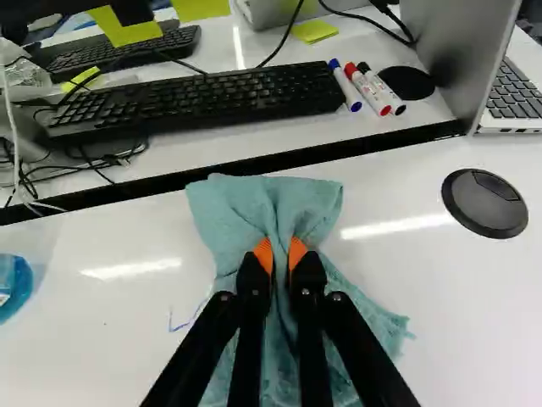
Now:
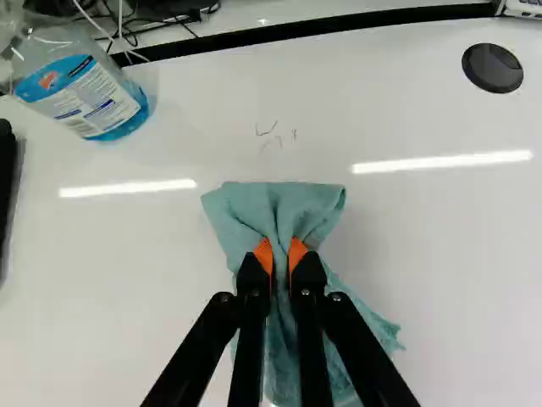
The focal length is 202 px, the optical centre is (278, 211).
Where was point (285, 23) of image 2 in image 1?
[221, 163]
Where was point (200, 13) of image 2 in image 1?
[117, 158]
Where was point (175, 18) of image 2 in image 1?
[90, 163]
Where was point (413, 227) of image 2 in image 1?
out of view
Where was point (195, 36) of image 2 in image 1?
[110, 182]
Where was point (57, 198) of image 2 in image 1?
out of view
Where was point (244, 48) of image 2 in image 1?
[169, 196]
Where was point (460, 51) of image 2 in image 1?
[436, 183]
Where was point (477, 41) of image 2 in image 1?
[454, 167]
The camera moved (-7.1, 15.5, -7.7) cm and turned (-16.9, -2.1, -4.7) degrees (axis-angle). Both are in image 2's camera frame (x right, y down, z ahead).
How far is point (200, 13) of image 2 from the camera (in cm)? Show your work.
In image 1: (117, 158)
Lens distortion: small
Corrected for the turn = (117, 158) rotated by (16.9, 2.1, 4.7) degrees = (115, 74)
Shift in x = 115 − 200 = -85 px
Pixels from centre = 115 − 278 = -163 px
Depth = (focal length × move right − pixels from centre × move ahead) / shift = (202 × (-7.1) − (-163) × (-7.7)) / (-85) = (-1434.2 − 1255.1) / (-85) = -2689.3 / (-85) = 31.6 cm
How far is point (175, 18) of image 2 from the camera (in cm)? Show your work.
In image 1: (90, 163)
Lens distortion: small
Corrected for the turn = (90, 163) rotated by (16.9, 2.1, 4.7) degrees = (87, 79)
Shift in x = 87 − 175 = -88 px
Pixels from centre = 87 − 278 = -191 px
Depth = (focal length × move right − pixels from centre × move ahead) / shift = (202 × (-7.1) − (-191) × (-7.7)) / (-88) = (-1434.2 − 1470.7) / (-88) = -2904.9 / (-88) = 33.0 cm
